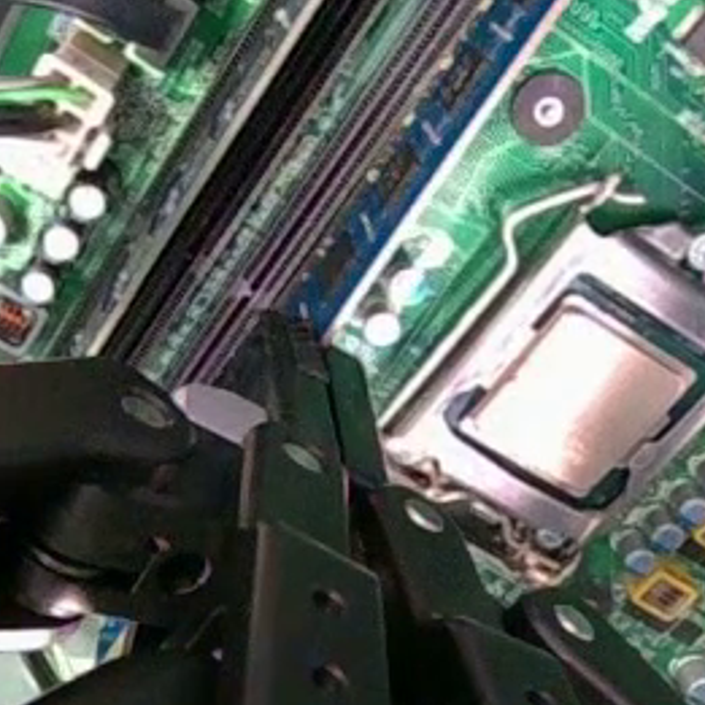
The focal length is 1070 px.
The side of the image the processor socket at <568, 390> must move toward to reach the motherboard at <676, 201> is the right.
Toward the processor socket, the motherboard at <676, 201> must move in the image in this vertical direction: down.
